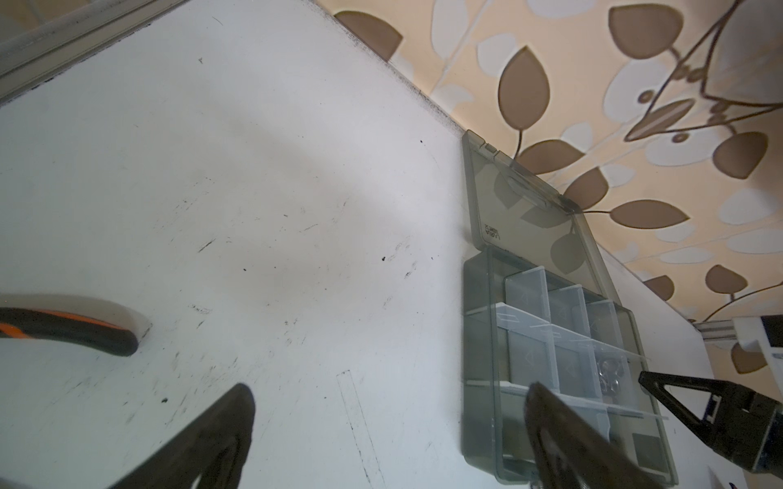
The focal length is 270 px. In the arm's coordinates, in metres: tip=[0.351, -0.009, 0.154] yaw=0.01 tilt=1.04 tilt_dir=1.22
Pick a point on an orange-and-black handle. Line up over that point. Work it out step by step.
Orange-and-black handle: pixel (85, 330)
Where the gripper would land: (293, 396)
Offset right in the image ≈ -0.121 m
Offset up in the image ≈ 0.031 m
Image right, in the arm's axes = (cos(yaw), sin(yaw)) = (cos(0.01), sin(0.01)) = (1.000, 0.010)
Image up, in the arm's axes = (-sin(yaw), cos(yaw)) = (-0.010, 1.000)
Move = offset right × image right + offset up × image up = -0.121 × (1.000, 0.010) + 0.031 × (-0.010, 1.000) = (-0.121, 0.030) m
Target = tip + move = (0.351, -0.009) + (-0.121, 0.030) = (0.230, 0.021) m
Length of the move = √((-0.121)² + 0.030²) = 0.125 m
Already lined up (within 0.02 m)? 0.125 ≥ 0.02, so no
